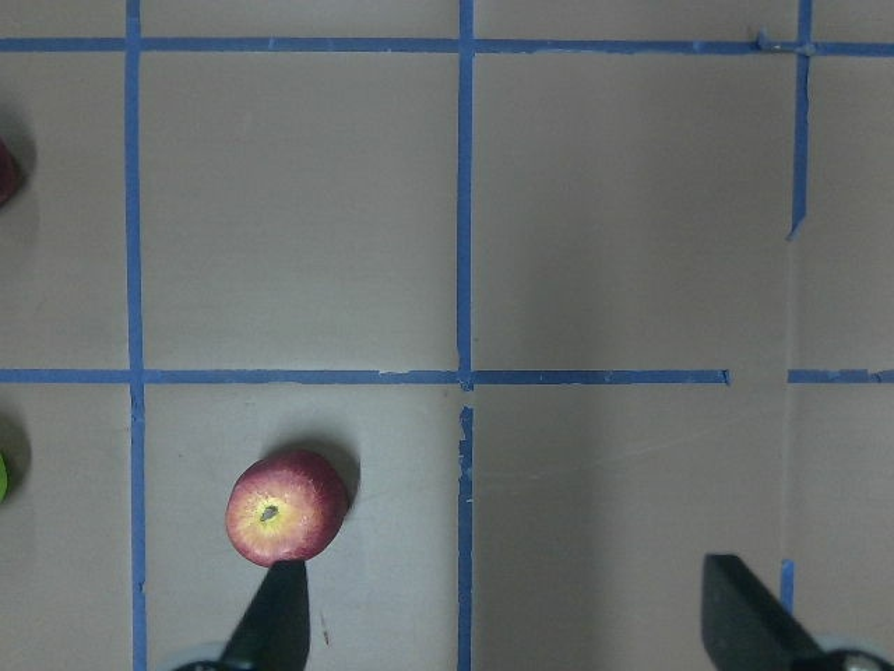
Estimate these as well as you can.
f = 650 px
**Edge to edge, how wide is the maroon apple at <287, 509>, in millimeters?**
around 80 millimeters

